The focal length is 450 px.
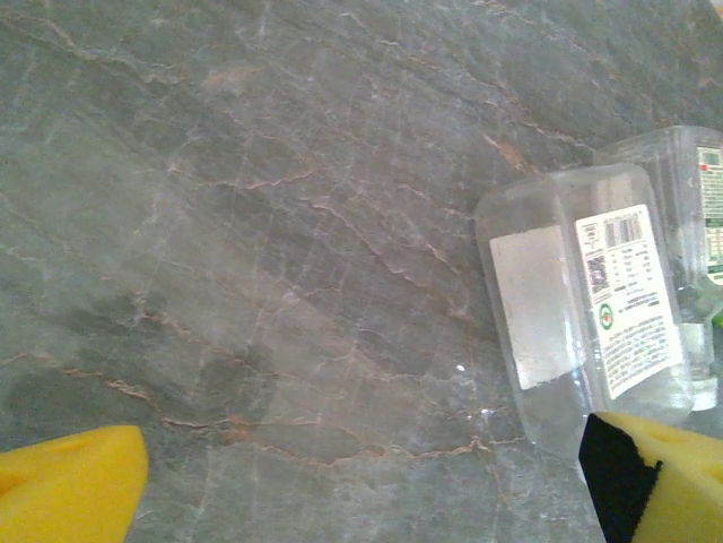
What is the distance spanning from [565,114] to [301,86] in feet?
0.607

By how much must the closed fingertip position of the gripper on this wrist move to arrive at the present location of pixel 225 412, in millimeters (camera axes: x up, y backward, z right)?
(-20, -79, -52)

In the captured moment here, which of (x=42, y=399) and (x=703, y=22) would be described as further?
(x=703, y=22)

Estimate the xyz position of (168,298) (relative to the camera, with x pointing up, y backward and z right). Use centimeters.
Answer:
(-1.0, -16.8, -7.1)

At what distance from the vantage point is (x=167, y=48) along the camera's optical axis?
0.579 feet

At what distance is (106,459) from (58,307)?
0.089 metres

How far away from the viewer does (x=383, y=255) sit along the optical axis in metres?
0.214

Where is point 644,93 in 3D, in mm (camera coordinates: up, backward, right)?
(137, -336, 221)

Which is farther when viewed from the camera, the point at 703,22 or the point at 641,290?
the point at 703,22

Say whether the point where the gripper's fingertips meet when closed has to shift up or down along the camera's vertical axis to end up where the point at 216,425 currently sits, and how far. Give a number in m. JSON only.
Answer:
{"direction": "down", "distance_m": 0.024}

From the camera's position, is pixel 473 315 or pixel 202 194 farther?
pixel 473 315

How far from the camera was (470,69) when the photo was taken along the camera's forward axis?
0.253m

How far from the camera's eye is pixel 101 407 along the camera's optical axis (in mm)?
154

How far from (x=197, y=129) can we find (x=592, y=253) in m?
0.183

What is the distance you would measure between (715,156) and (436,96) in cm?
16.3

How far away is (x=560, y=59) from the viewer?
29.3 centimetres

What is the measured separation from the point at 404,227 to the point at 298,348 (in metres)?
0.080

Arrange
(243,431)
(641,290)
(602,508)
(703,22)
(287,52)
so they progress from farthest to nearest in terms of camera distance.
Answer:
(703,22) > (641,290) > (287,52) > (243,431) > (602,508)

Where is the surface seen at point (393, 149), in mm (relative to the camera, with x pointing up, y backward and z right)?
(61, -223, 19)

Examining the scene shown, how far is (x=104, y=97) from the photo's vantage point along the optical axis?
6.46 inches

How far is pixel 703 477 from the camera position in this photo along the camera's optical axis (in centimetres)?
6.2

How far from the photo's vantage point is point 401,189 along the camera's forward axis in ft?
0.730

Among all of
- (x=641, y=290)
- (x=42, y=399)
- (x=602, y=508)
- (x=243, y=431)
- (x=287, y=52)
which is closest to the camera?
(x=602, y=508)

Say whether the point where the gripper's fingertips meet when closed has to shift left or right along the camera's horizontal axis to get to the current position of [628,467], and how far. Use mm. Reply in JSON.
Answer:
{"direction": "right", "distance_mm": 45}

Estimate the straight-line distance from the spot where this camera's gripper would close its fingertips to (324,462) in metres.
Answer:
0.108

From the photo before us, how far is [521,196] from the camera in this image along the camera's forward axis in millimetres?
213
